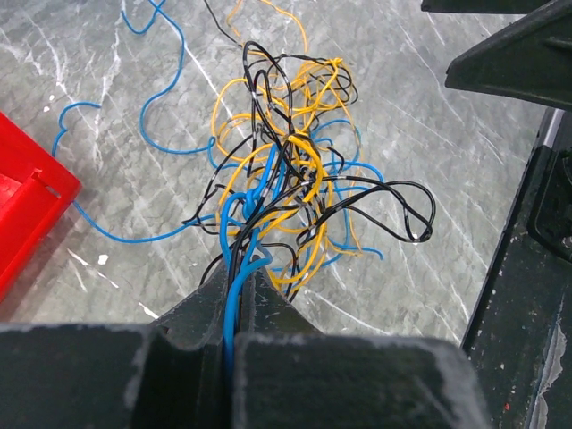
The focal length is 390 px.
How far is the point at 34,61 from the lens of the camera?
280mm

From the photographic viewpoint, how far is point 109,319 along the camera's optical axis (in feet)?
0.778

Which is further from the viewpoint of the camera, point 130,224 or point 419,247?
point 419,247

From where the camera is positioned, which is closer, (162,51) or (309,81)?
(162,51)

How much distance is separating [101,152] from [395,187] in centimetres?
24.3

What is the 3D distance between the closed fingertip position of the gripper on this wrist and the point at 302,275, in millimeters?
136

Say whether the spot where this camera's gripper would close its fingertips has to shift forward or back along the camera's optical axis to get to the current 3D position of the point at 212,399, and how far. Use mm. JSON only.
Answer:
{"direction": "back", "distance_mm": 94}

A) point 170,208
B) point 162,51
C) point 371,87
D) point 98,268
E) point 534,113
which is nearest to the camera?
point 98,268

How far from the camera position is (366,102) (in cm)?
37.1

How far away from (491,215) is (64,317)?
36.3cm

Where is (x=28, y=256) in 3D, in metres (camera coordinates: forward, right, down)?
(0.210, -0.148, 0.024)

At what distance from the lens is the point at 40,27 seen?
0.291 m

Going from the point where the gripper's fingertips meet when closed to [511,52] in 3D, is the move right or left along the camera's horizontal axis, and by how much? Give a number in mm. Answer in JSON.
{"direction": "right", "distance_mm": 107}

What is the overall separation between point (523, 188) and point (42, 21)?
0.466m

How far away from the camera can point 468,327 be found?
330mm

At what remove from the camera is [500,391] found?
1.008 ft

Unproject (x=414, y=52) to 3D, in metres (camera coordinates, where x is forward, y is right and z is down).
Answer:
(0.418, 0.136, -0.172)

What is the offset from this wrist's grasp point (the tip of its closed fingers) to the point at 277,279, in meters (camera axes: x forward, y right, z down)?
(0.128, 0.009, 0.028)

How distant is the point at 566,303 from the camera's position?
0.356 m

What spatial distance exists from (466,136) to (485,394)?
23.9cm

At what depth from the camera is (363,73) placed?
15.10 inches

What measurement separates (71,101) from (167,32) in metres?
0.106

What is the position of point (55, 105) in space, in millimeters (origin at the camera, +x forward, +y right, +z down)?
(274, -170, -81)

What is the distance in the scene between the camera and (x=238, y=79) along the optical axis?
0.333m

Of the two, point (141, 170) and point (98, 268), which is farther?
point (141, 170)

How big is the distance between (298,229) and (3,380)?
0.888ft

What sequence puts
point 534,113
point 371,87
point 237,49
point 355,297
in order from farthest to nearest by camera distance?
point 534,113 → point 371,87 → point 237,49 → point 355,297
